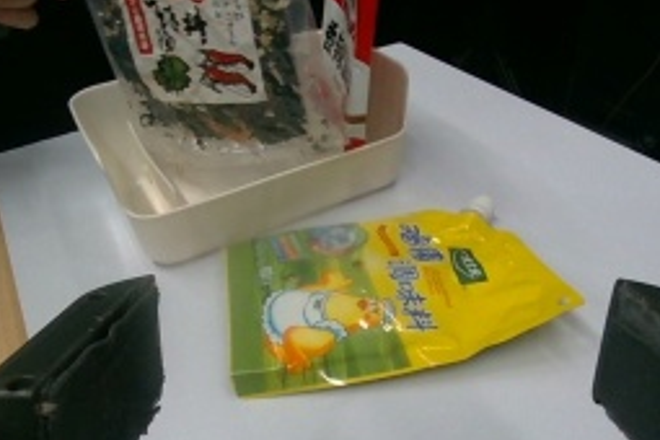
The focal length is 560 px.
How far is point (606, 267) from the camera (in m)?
0.375
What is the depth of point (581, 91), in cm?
149.4
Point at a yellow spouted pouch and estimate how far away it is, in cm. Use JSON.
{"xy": [371, 301], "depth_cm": 33.7}
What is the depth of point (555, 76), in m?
1.520
